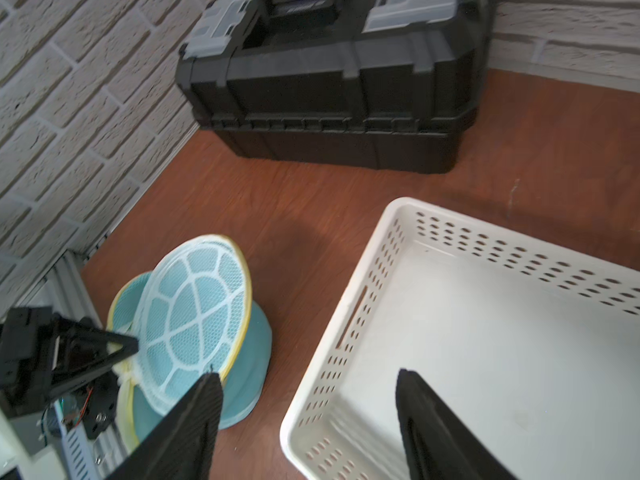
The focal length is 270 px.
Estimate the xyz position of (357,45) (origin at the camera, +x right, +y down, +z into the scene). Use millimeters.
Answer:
(37, -180, 265)

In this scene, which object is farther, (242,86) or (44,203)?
(44,203)

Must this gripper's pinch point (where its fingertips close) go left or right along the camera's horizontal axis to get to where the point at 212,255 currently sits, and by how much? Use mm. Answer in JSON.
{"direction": "left", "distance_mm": 112}

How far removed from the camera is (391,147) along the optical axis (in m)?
0.342

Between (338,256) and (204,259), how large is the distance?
0.176 meters

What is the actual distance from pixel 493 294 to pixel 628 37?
0.327 meters

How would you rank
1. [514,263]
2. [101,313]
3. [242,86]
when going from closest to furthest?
[514,263], [242,86], [101,313]

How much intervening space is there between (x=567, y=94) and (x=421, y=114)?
9.50 inches

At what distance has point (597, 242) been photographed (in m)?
0.294

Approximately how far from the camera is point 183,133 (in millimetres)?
671

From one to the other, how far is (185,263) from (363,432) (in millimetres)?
258

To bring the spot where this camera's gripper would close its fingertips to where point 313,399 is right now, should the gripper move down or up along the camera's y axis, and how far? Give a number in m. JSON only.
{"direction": "down", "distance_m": 0.094}

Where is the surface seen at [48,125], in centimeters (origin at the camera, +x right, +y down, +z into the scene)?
(-51.0, -20.0, 48.1)

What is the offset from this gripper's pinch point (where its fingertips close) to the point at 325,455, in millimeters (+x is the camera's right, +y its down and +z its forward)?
(7, 143, 165)

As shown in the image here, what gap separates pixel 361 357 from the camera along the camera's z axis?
32.0 centimetres

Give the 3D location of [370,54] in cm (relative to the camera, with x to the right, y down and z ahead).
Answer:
(4.9, -16.9, 26.2)

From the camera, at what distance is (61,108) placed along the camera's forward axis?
0.485 meters

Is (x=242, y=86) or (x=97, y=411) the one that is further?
(x=97, y=411)

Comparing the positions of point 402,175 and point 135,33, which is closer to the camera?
point 402,175

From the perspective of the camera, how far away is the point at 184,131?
67.2 cm

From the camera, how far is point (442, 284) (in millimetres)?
319

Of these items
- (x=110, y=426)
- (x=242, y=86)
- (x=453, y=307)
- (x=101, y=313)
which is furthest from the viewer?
(x=101, y=313)

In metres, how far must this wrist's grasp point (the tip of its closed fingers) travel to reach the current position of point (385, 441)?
0.246

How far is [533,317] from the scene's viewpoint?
28.0 cm

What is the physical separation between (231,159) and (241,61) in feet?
0.732

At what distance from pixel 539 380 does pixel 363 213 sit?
0.249m

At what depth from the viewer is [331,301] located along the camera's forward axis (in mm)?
358
